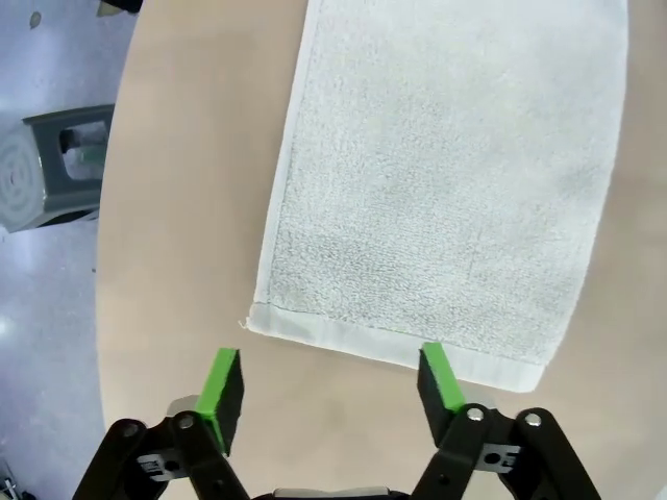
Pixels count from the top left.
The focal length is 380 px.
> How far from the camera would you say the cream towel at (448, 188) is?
7 inches
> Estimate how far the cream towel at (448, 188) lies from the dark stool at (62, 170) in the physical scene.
38 inches
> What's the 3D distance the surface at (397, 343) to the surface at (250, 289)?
4 inches
